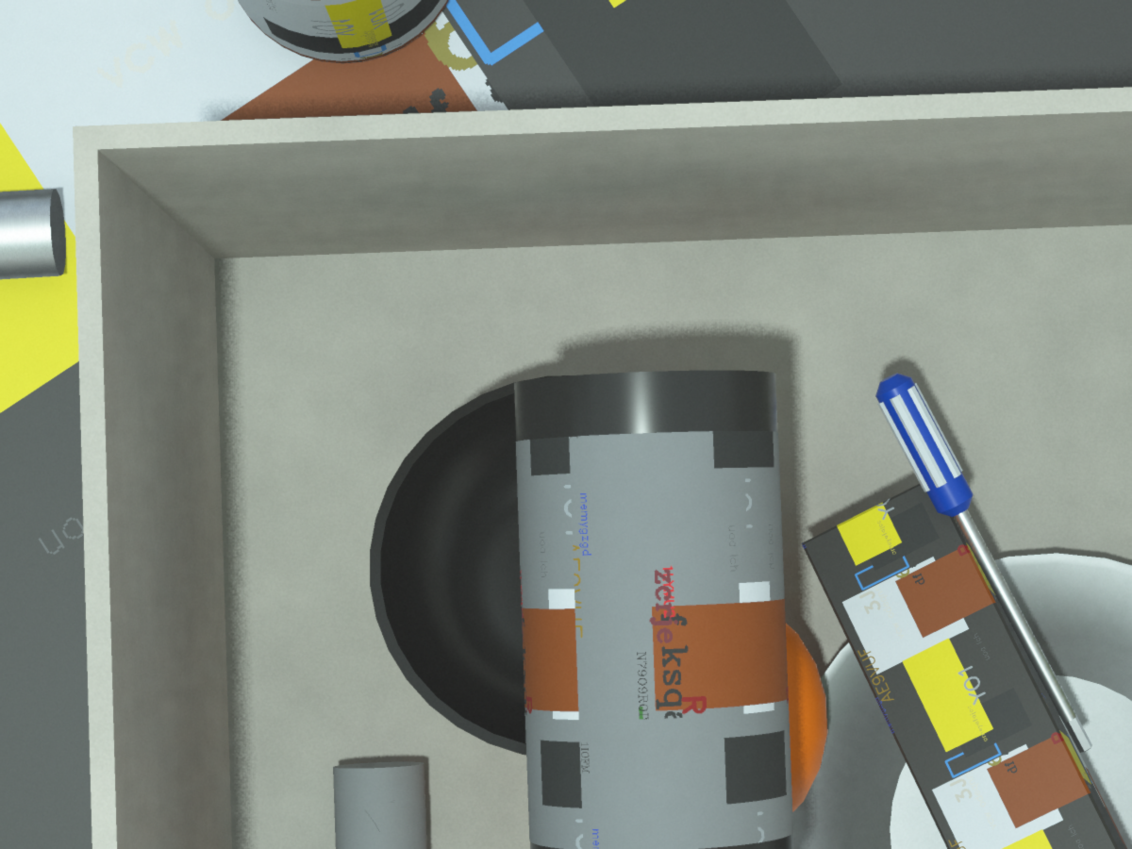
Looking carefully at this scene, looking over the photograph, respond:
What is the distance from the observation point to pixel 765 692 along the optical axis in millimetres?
693

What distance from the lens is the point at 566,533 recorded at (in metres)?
0.69

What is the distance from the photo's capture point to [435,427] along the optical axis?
777mm

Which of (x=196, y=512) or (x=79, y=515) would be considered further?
(x=79, y=515)

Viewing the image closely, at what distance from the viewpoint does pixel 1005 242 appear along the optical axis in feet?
2.84

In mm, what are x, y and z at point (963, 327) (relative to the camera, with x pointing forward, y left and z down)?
(864, -123, -30)

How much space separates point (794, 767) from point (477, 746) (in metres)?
0.12

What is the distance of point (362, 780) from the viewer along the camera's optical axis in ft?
2.72

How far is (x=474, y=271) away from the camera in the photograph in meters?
0.86

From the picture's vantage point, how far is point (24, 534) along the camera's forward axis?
86.4cm

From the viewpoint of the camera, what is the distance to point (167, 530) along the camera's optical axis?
741 millimetres

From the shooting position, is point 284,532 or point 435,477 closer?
point 435,477

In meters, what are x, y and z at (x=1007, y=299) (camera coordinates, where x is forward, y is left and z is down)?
(0.865, -0.136, -0.039)

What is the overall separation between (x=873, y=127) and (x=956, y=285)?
0.698ft

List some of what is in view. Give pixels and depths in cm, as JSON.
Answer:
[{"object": "screwdriver", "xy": [955, 504], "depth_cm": 78.9}]

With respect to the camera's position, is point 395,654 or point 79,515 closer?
point 395,654

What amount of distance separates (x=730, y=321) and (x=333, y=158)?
0.22 m

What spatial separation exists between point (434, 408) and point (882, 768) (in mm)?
175
